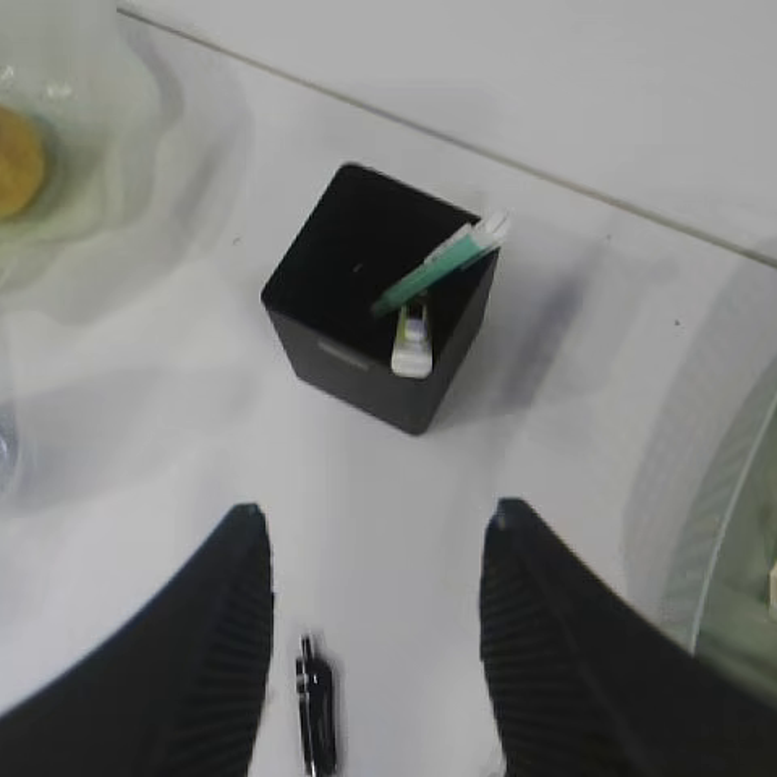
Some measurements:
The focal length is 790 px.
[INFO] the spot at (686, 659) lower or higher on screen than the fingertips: Lower
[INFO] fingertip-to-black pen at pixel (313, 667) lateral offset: Left: 2 cm
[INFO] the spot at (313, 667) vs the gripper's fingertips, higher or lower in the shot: Lower
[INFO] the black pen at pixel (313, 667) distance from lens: 35 cm
